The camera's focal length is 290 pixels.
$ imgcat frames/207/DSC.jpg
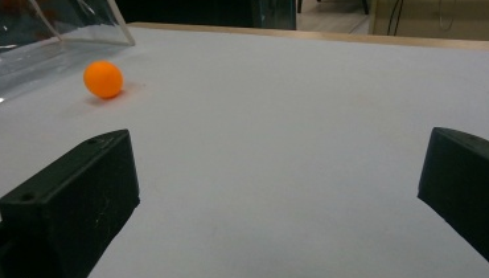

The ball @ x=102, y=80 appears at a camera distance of 32.0 centimetres.
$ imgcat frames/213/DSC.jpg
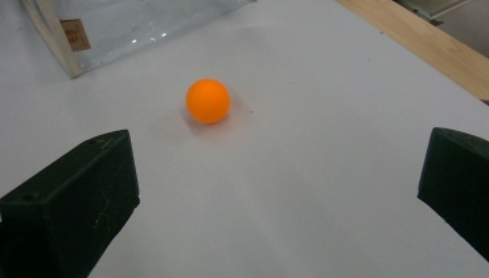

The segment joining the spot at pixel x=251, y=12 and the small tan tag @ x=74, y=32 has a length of 20.5 centimetres.
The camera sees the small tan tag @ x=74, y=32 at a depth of 28.8 centimetres.
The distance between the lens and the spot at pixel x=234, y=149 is 26.0 centimetres.
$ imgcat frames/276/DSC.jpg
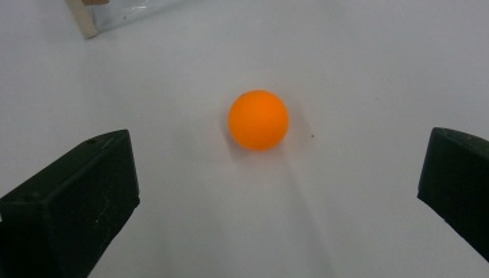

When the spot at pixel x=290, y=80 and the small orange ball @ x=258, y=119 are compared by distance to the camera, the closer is the small orange ball @ x=258, y=119.
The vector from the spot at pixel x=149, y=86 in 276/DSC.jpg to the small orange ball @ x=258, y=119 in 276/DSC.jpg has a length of 9.8 centimetres.
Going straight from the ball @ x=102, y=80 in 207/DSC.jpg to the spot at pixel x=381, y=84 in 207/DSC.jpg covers 29.3 centimetres.
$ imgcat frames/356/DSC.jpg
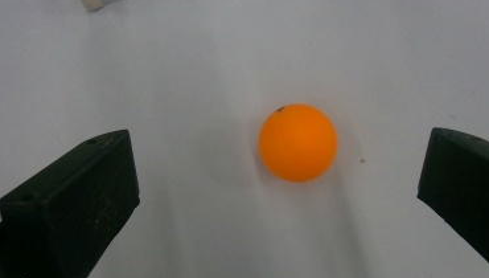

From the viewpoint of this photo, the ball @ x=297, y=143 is 13.4 centimetres away.
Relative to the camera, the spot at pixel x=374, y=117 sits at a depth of 16.6 centimetres.
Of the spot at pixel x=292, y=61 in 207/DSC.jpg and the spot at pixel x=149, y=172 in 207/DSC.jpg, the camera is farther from the spot at pixel x=292, y=61 in 207/DSC.jpg.
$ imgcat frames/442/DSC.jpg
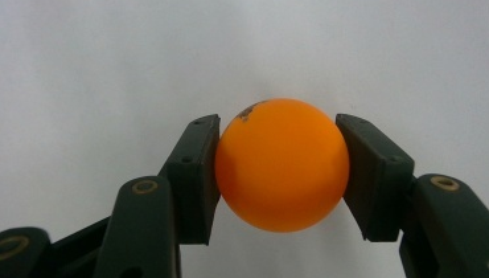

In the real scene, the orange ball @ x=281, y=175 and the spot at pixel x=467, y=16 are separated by 11.3 centimetres, point to point.
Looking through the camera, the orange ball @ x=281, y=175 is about 8.1 centimetres away.
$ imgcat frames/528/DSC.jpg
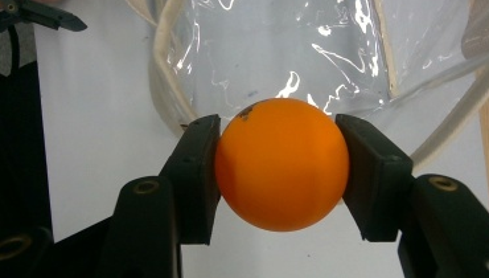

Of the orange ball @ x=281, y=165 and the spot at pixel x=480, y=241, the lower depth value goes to the spot at pixel x=480, y=241.
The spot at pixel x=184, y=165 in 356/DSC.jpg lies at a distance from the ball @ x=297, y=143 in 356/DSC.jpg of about 7.4 centimetres.
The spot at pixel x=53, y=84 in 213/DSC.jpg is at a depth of 31.1 centimetres.
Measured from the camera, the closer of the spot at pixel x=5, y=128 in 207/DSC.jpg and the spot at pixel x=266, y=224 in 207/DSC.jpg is the spot at pixel x=266, y=224 in 207/DSC.jpg.
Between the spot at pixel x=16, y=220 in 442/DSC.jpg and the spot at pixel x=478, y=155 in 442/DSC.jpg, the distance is 22.1 centimetres.
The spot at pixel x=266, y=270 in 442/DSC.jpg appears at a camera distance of 13.2 centimetres.
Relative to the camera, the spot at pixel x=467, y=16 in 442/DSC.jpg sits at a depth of 12.0 centimetres.
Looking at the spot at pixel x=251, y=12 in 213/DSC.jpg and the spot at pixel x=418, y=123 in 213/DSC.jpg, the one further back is the spot at pixel x=251, y=12 in 213/DSC.jpg.
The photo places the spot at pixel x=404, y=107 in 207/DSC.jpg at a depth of 24.0 centimetres.
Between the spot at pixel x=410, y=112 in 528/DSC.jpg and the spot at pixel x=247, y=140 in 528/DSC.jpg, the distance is 28.9 centimetres.
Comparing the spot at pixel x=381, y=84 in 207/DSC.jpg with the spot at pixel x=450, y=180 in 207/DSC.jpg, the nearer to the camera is the spot at pixel x=450, y=180 in 207/DSC.jpg.
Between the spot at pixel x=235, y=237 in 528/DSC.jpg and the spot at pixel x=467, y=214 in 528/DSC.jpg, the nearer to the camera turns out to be the spot at pixel x=467, y=214 in 528/DSC.jpg.
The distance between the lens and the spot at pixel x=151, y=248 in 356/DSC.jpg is 16.9 centimetres.
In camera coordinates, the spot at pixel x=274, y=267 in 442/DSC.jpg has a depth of 13.2 centimetres.
